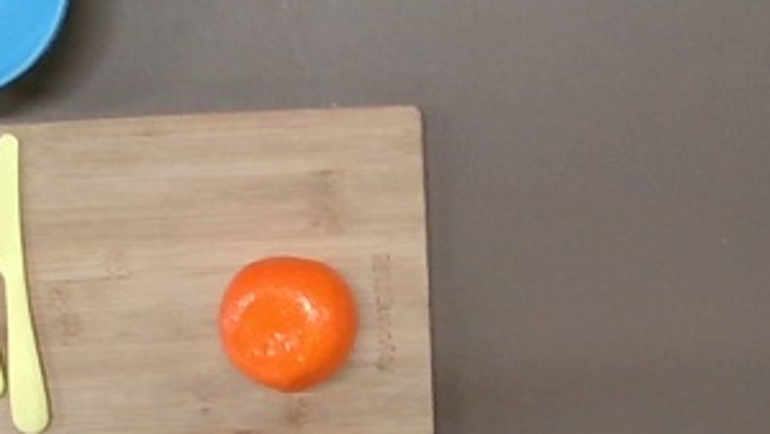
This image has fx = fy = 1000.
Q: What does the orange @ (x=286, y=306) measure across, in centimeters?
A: The width across the orange @ (x=286, y=306) works out to 7.2 centimetres.
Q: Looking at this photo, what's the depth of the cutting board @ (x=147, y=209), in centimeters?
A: The depth of the cutting board @ (x=147, y=209) is 56.9 centimetres.
